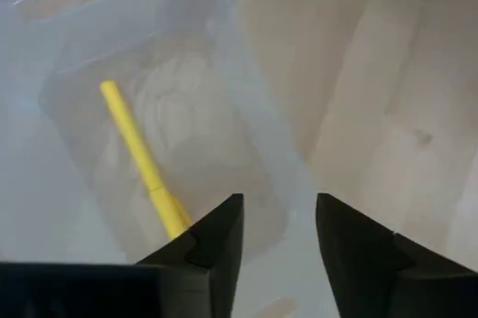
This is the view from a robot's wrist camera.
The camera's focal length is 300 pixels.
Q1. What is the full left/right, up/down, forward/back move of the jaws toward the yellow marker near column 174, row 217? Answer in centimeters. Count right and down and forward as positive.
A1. [-6, +6, +9]

